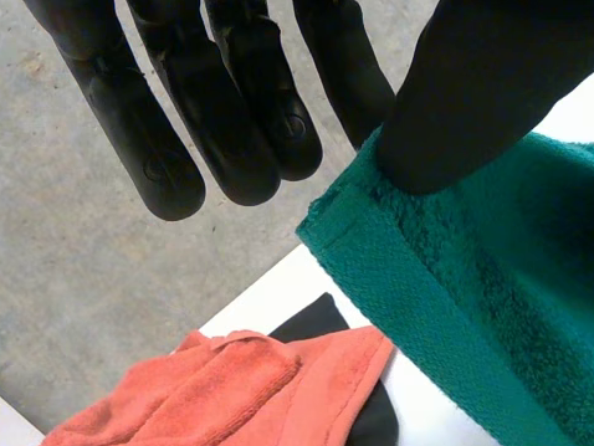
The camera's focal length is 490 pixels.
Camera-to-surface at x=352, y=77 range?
0.139 m.
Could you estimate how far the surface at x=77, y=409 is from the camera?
0.695 m.
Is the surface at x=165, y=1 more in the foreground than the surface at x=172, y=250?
Yes.
